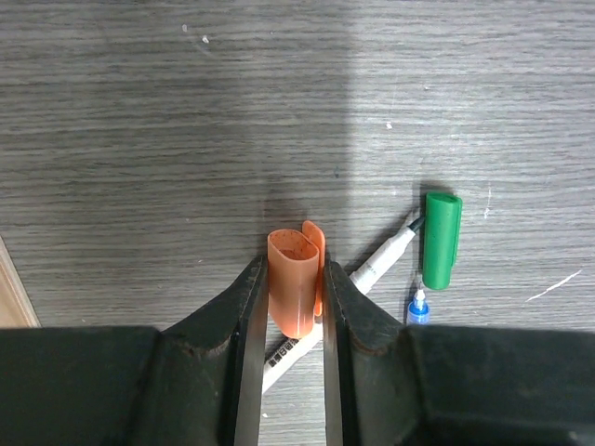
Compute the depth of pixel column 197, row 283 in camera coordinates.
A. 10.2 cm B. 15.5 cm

B

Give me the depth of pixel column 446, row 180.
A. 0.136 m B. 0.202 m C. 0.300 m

A

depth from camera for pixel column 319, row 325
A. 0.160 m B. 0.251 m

A

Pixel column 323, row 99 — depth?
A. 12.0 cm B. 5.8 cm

A

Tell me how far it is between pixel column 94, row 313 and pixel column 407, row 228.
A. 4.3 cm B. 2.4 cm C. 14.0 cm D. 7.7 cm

C

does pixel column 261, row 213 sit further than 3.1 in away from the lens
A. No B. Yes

B

